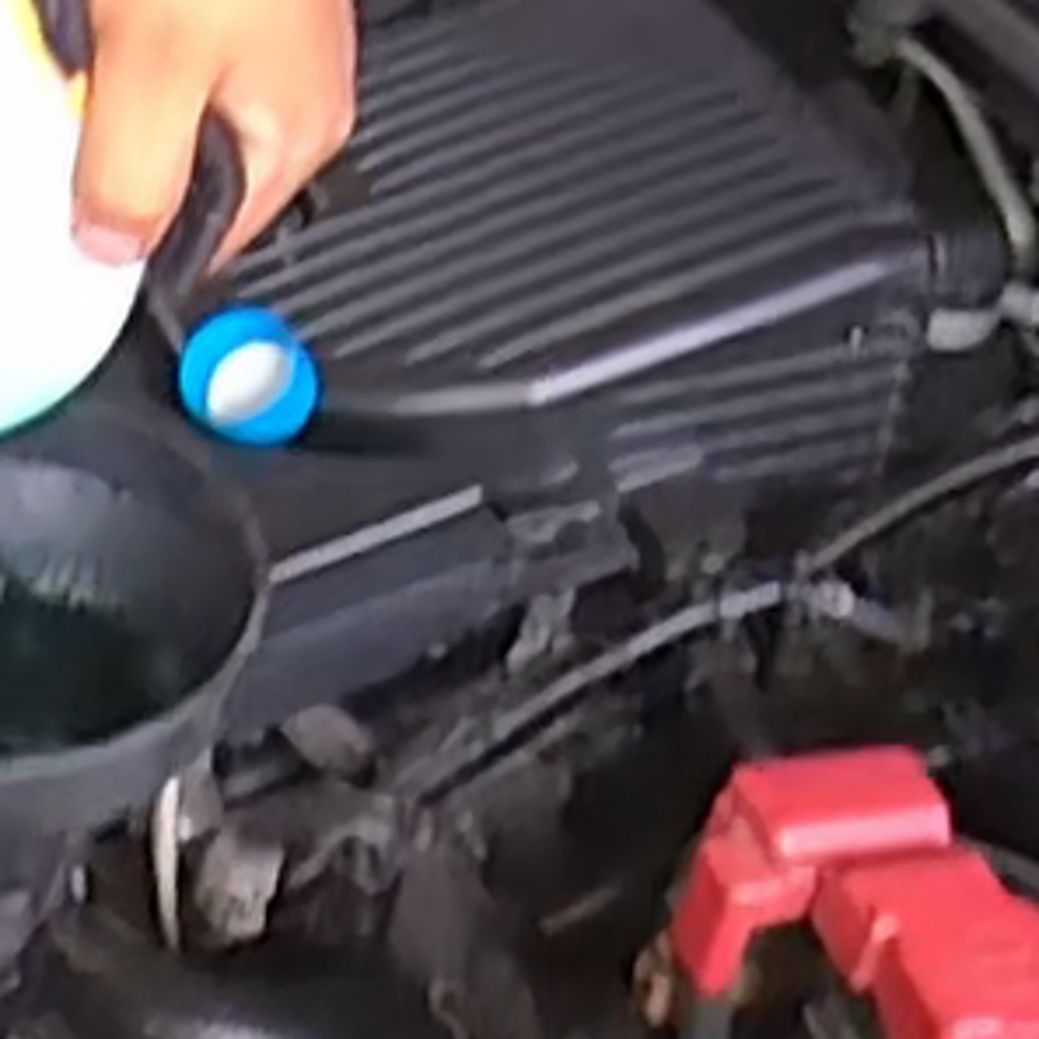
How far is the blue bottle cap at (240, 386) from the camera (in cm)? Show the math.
Endpoints: (176, 381), (322, 381)
Physical size: about 4.8 cm
Size in the image = 322 - 176 = 146 px
Focal length: about 2380 px
Depth = focal length * physical size / size in the image = 2380 * 4.8 / 146 = 78.2 cm
